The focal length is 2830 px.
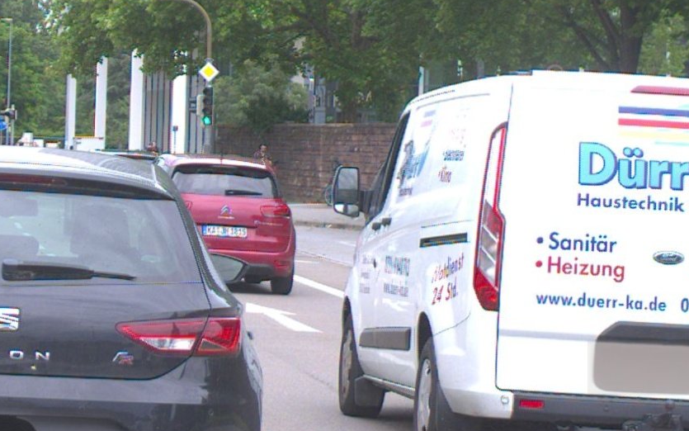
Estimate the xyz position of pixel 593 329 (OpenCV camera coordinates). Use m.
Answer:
(1.13, 0.51, 12.92)

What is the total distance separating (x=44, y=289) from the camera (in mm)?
8389

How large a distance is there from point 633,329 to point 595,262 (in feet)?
1.15

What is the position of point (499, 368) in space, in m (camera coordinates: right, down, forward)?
(0.71, 0.70, 13.07)

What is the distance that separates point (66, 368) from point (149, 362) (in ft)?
0.84

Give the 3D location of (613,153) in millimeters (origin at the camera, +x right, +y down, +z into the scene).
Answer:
(1226, -277, 12986)

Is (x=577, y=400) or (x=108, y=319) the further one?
(x=577, y=400)

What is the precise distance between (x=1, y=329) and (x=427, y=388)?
6968mm

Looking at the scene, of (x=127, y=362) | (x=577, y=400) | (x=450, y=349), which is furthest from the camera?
(x=450, y=349)

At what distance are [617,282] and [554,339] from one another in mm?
383

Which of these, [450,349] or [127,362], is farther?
[450,349]

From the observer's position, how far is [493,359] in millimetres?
13193

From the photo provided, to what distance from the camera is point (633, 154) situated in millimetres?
12989

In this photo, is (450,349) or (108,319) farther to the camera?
(450,349)

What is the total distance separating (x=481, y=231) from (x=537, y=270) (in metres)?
0.69

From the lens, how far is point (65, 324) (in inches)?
329

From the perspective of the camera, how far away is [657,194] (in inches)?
510

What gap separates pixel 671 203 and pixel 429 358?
89.8 inches

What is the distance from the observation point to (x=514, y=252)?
13081 millimetres

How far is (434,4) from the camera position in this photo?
215 ft

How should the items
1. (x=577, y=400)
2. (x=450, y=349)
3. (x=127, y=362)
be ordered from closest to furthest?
(x=127, y=362), (x=577, y=400), (x=450, y=349)

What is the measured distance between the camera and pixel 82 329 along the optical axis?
27.2ft

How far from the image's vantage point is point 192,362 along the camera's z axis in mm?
8484
